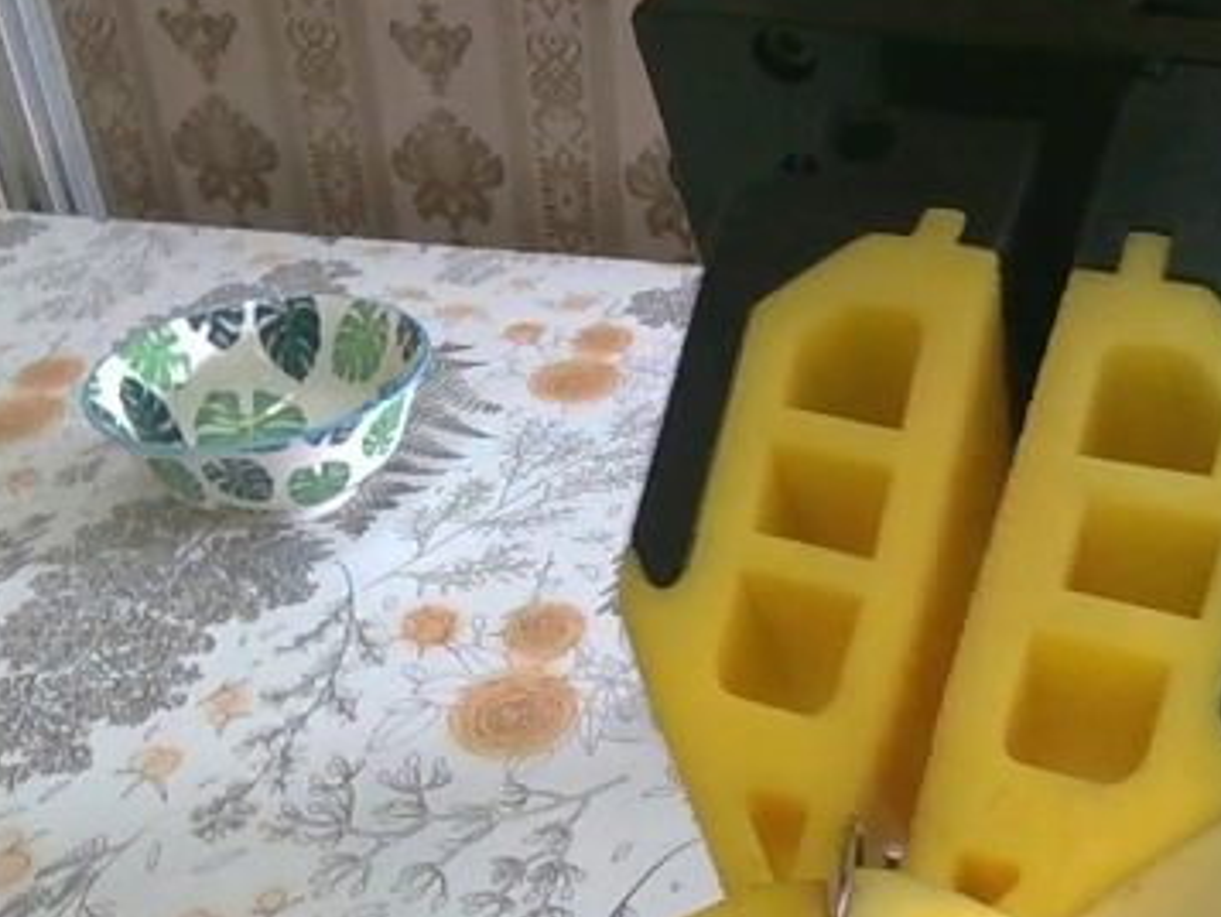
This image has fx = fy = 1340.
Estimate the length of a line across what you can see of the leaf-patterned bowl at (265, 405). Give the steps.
Physical size ≈ 11.6 cm
Edges: (83, 405), (408, 405)
Size in pixels = 408 - 83 = 325 px
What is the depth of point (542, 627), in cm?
45.2
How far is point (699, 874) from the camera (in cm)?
36.3
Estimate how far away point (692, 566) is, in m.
0.108
